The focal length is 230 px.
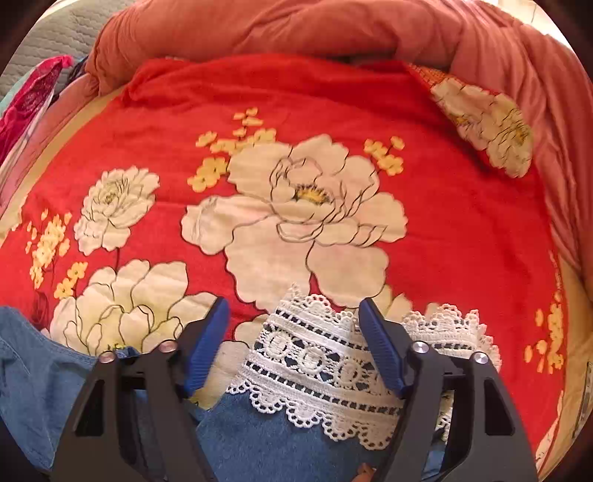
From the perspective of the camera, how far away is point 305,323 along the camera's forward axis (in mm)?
122

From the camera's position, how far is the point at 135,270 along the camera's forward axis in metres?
0.137

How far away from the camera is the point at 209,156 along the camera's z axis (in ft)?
0.645

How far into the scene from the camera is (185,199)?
16.9 cm

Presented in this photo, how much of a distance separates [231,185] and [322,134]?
0.108 m

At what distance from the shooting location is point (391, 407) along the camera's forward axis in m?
0.088

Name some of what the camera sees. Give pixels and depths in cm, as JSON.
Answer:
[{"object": "red floral bedspread", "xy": [334, 111], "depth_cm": 23.5}]

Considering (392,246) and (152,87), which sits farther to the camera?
(152,87)

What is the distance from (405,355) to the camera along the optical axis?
7.1 cm

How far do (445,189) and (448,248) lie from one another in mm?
70

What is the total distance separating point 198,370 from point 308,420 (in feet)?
0.193

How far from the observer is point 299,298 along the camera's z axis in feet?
0.436

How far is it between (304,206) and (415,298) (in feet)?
0.337

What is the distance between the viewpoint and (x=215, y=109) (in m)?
0.247

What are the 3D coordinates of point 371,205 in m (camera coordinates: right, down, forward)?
(0.060, -0.031, 0.171)

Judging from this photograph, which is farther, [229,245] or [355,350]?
[229,245]

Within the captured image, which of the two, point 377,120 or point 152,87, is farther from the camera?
point 152,87

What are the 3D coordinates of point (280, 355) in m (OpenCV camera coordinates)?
(-0.007, 0.058, 0.110)
